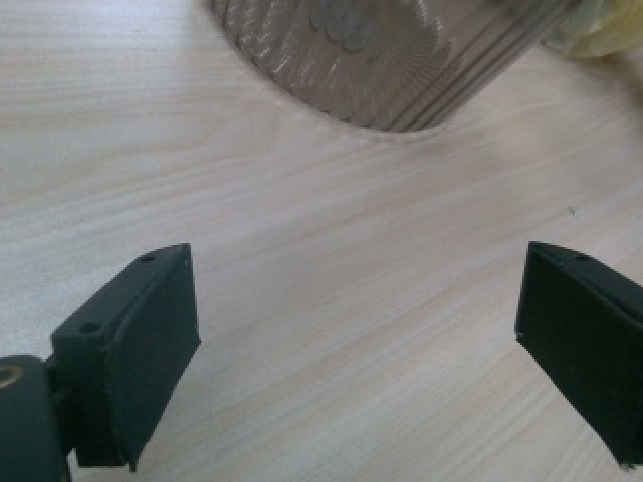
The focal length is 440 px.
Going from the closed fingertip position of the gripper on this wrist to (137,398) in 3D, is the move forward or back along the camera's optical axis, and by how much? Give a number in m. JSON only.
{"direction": "back", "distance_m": 0.043}

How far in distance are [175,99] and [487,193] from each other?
170mm

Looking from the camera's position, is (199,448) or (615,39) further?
(615,39)

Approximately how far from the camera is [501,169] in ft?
0.860

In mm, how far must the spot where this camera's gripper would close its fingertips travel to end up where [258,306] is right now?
53

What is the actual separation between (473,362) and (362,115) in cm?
12.3

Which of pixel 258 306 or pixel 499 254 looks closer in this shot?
pixel 258 306

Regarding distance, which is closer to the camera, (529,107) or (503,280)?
(503,280)

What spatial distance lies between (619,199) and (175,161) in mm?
310

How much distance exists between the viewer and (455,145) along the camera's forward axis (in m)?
0.251

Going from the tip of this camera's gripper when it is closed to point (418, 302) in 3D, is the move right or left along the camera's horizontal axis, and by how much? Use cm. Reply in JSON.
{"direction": "right", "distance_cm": 3.4}

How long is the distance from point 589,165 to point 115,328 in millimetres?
345

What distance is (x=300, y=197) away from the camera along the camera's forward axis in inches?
7.22

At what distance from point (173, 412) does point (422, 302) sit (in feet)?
0.359

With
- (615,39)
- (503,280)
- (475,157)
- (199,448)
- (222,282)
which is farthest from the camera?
(615,39)

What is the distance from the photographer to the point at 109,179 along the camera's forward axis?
0.149 m

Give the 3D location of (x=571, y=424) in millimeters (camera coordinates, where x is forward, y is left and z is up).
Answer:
(196, -113, -83)

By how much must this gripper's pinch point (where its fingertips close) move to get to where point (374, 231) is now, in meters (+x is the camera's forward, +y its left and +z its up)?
(0.081, -0.015, 0.012)

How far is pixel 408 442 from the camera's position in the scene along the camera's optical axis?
0.157 metres

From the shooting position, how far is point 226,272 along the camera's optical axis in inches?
6.06

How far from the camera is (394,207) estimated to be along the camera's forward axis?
0.206 metres

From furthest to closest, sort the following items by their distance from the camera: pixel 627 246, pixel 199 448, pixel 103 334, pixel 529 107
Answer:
pixel 529 107 > pixel 627 246 > pixel 199 448 > pixel 103 334

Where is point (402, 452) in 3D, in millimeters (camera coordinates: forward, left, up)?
(154, -29, -75)

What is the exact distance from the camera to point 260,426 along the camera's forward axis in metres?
0.137

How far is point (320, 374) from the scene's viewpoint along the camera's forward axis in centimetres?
15.3

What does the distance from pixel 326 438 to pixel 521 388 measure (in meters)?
0.099

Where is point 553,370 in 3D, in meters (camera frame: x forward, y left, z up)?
(0.087, -0.046, -0.026)
